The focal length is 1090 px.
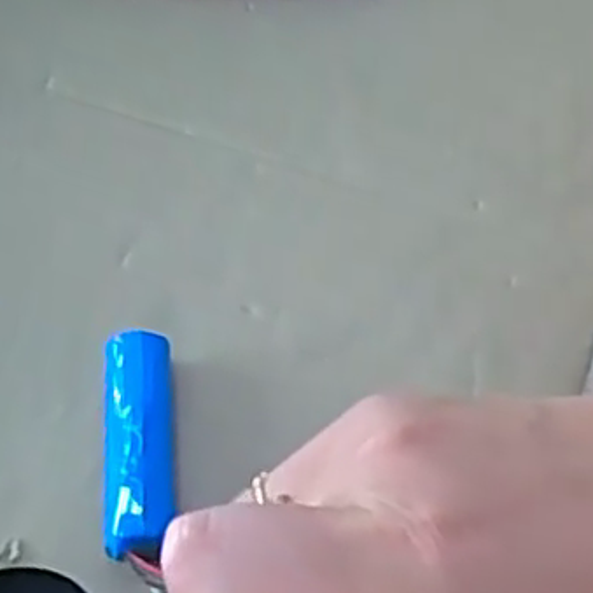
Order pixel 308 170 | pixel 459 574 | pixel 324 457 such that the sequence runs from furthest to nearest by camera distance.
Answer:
1. pixel 308 170
2. pixel 324 457
3. pixel 459 574

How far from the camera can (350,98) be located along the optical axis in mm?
437

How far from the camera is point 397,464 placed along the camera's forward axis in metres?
0.22

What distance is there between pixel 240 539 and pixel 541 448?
68 millimetres

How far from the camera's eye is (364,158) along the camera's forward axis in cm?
42.0

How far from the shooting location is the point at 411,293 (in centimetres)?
39.5

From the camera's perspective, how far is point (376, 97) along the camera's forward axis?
1.426ft

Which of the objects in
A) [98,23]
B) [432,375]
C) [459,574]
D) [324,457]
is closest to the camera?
[459,574]

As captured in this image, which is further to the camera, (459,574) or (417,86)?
(417,86)

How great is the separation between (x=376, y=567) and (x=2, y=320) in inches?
9.12

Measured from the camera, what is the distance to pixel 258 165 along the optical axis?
0.43 meters

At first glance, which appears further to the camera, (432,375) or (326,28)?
(326,28)

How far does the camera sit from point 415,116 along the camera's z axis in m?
0.42

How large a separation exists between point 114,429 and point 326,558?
0.551 feet

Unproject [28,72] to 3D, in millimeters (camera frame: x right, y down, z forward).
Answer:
(-112, -94, 455)

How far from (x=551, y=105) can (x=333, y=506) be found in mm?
258

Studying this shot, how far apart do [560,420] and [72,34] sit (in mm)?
302

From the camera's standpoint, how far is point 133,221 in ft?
1.36

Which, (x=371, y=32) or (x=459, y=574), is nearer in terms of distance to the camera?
(x=459, y=574)

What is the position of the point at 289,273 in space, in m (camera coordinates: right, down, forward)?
(-0.002, -0.008, 0.399)

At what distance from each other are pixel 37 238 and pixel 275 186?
9.2 cm

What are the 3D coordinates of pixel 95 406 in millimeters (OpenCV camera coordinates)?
(-68, 37, 375)

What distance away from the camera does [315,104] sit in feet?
1.43
